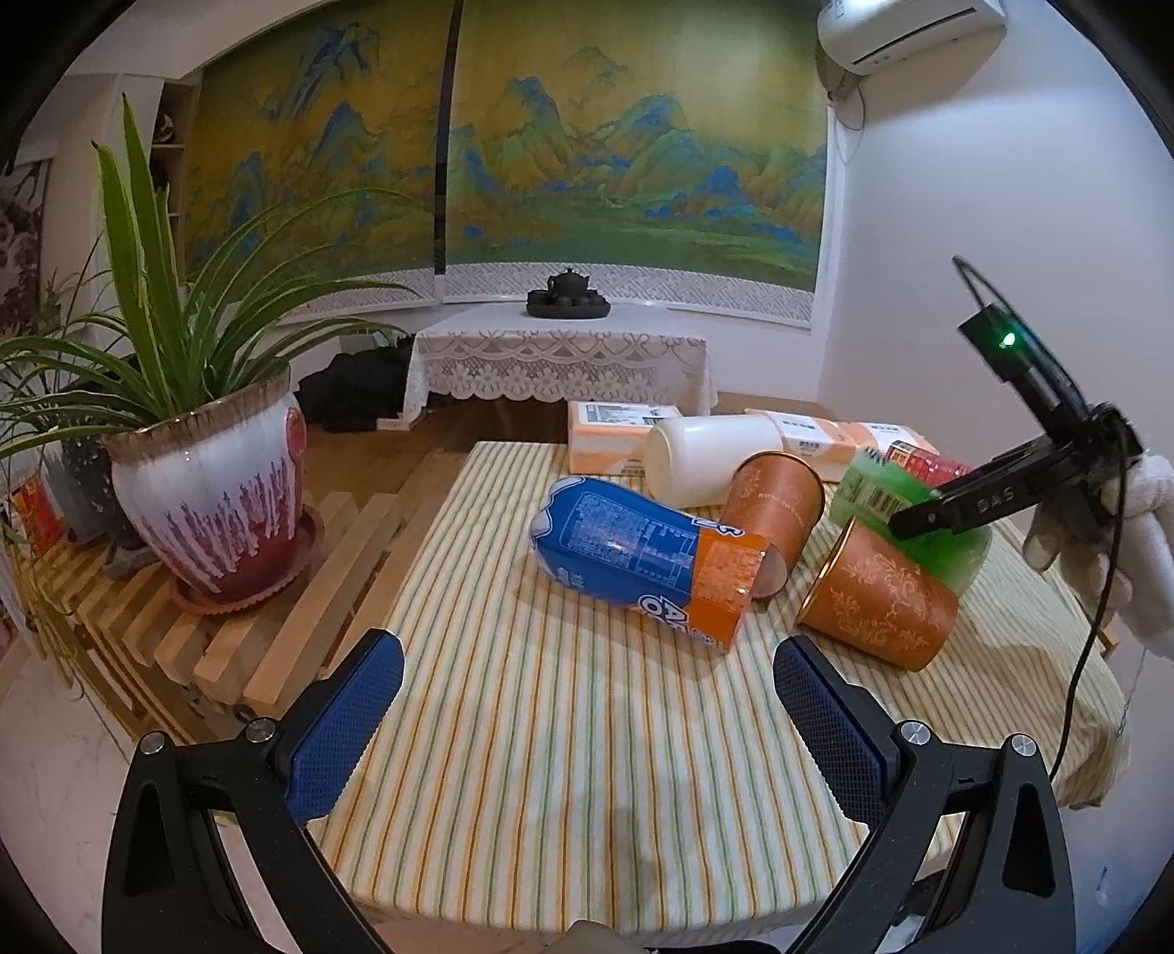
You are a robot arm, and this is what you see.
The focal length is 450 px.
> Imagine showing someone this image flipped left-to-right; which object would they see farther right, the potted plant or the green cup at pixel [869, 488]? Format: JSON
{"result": "the potted plant"}
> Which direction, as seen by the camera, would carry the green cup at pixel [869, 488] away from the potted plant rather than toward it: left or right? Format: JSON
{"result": "right"}
